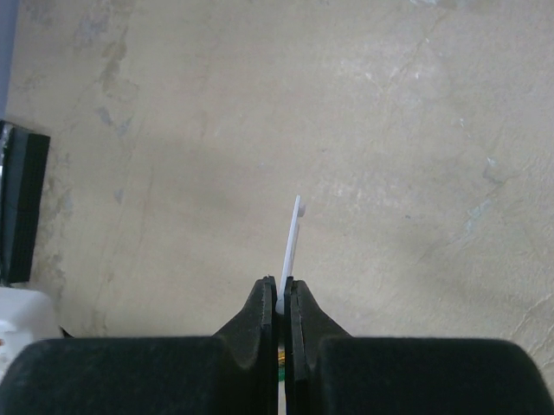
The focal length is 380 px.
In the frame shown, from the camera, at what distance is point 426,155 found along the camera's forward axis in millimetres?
214

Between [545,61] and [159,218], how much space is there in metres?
0.309

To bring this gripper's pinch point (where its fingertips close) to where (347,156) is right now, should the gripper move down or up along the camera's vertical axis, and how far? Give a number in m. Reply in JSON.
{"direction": "up", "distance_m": 0.061}

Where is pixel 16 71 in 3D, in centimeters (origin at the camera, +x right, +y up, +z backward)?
(-38.5, 20.2, -56.4)

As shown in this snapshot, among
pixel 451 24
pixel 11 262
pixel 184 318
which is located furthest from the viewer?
pixel 11 262

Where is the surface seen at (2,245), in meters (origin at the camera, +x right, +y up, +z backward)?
(-0.366, -0.050, -0.506)

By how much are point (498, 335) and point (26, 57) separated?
0.657 meters

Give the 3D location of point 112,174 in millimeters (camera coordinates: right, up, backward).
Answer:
(-174, 35, -403)

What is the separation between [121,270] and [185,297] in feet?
0.328

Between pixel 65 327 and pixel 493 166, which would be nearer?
pixel 493 166

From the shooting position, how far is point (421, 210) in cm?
21.4

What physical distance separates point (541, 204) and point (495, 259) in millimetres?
35

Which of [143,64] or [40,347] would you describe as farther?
[143,64]

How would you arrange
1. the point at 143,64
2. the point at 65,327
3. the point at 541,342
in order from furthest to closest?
the point at 65,327, the point at 143,64, the point at 541,342

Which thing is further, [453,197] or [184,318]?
[184,318]

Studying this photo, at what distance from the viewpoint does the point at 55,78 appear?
491 millimetres

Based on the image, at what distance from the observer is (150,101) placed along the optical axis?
36.9 centimetres

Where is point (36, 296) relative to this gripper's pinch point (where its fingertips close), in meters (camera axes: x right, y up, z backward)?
(-0.098, -0.007, -0.002)

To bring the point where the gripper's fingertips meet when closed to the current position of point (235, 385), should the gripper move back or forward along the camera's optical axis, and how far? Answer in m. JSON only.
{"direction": "back", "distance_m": 0.109}

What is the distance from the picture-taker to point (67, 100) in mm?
470

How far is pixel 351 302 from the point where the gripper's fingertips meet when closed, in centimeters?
10.5

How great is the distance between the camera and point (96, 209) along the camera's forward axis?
41.9cm

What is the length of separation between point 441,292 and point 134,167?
1.001 ft

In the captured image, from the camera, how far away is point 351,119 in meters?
0.242

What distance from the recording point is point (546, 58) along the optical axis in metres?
0.181

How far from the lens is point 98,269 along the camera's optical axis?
1.357 feet
